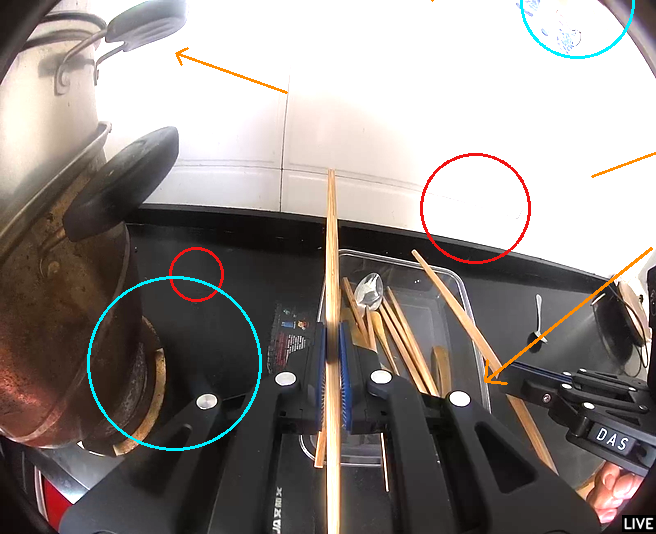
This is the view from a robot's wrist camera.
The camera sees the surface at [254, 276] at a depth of 13.3 inches.
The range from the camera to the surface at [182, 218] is 15.0 inches.
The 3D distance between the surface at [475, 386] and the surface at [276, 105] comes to 19.0 inches.
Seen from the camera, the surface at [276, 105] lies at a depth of 12.9 inches.
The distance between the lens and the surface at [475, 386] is 9.8 inches.
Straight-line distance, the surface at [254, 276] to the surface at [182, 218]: 7.3 inches.
